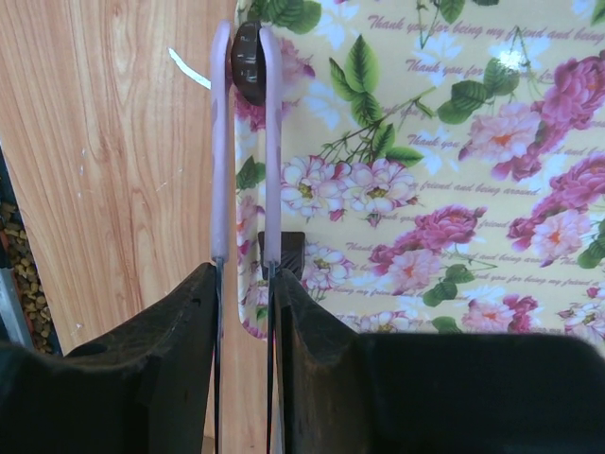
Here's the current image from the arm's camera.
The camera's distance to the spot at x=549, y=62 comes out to 193 mm.
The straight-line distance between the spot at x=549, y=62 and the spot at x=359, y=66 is 85 mm.
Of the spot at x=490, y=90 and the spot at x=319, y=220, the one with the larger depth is the spot at x=319, y=220.
